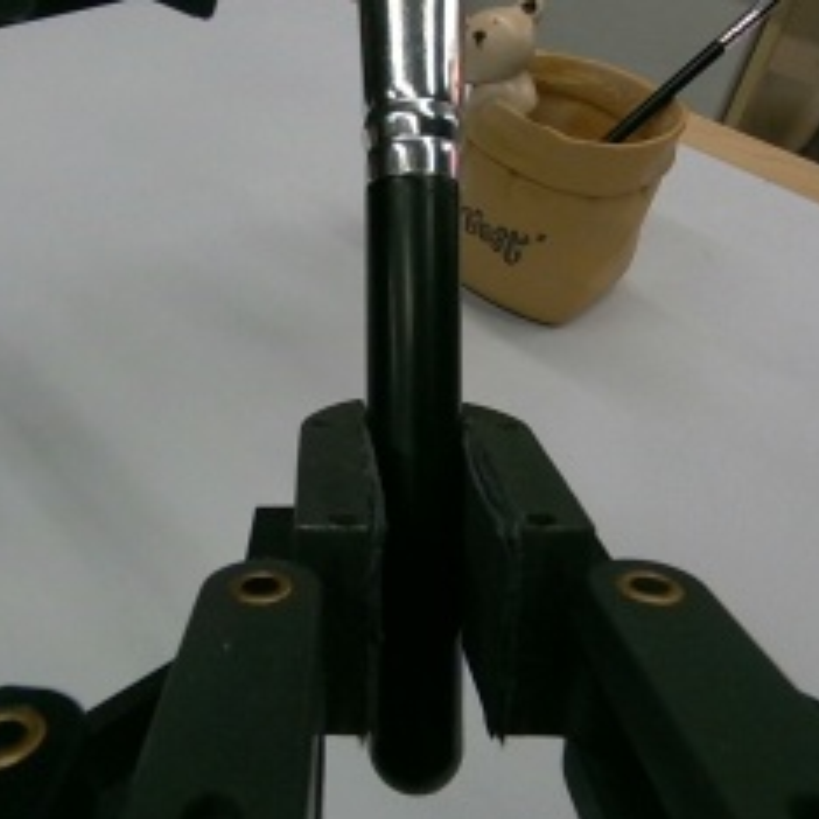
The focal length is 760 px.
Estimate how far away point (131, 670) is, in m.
0.194
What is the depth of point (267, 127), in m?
0.405
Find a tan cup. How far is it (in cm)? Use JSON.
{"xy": [558, 187], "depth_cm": 26.1}
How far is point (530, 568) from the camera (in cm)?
6.9
